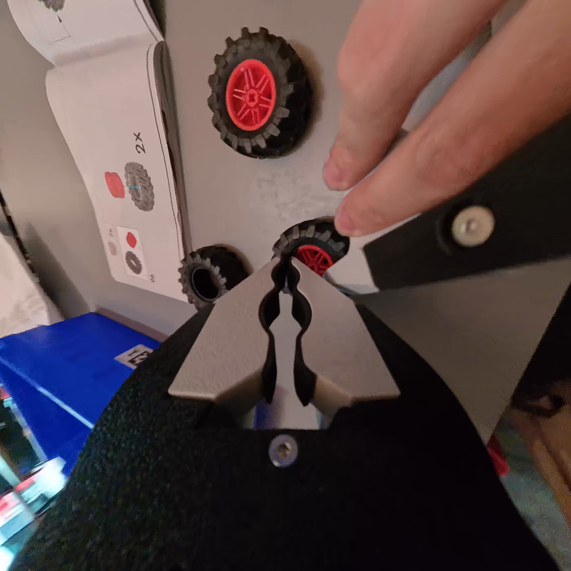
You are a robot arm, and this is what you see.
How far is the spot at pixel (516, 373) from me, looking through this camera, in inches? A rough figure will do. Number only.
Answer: 6
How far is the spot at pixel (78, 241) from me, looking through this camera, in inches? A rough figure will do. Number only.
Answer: 11
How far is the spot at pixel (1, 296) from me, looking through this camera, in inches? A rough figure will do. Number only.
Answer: 13
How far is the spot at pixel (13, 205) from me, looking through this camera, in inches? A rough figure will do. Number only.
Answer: 13
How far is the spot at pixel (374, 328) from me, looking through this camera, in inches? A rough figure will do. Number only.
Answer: 3
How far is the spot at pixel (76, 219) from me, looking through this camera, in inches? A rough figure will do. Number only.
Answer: 11
